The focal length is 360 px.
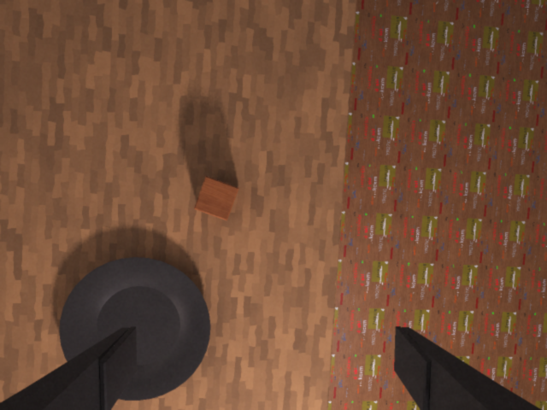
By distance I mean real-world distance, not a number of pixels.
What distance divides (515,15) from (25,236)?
167.5cm

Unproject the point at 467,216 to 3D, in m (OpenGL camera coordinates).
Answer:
(0.736, -0.044, -1.362)

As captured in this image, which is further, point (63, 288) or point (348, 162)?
point (348, 162)

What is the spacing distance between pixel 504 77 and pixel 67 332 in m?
1.572

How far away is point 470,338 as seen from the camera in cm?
139.0

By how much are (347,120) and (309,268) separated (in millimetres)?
198

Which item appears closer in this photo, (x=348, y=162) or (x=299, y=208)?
(x=299, y=208)

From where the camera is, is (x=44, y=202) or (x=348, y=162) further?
(x=348, y=162)

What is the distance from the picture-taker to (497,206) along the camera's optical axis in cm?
137.1

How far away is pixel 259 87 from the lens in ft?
1.470

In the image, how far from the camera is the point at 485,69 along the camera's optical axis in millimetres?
1337

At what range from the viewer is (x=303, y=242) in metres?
0.464

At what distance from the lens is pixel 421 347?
0.389 feet

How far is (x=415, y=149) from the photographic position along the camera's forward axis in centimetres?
132.7

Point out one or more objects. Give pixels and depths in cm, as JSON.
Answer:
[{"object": "plate", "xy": [147, 307], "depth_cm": 44.5}, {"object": "cube", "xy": [216, 198], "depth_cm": 41.0}]

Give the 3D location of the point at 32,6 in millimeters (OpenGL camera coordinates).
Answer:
(-279, 231, -417)

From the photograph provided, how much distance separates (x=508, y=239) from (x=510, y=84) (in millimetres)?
585

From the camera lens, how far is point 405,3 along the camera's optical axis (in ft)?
4.246
